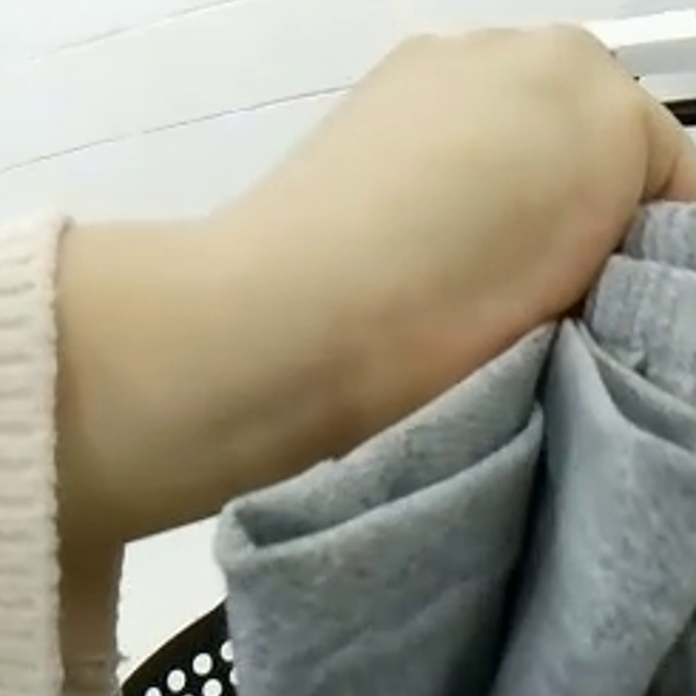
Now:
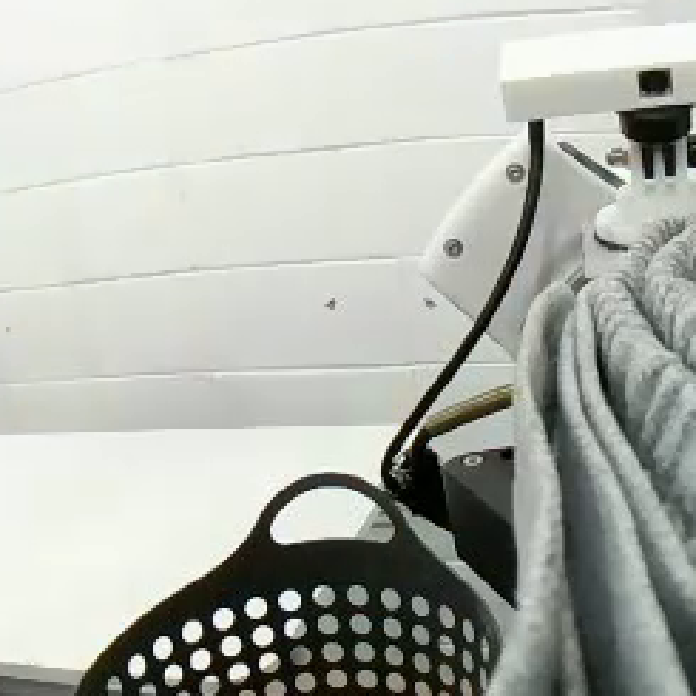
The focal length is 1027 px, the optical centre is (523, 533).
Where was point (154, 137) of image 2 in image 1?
[141, 208]
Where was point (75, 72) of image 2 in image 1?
[60, 149]
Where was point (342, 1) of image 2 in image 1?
[311, 64]
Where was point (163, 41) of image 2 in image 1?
[143, 114]
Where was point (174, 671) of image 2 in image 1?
out of view
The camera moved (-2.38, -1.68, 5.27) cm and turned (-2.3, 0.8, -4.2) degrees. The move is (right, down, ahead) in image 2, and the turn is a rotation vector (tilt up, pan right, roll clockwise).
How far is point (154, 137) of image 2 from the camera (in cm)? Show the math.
Match in image 1: (141, 208)
Lens distortion: too large to triangulate
Depth: about 157.1 cm
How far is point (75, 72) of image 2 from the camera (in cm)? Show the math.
Match in image 1: (60, 149)
Lens distortion: too large to triangulate
Depth: about 152.3 cm
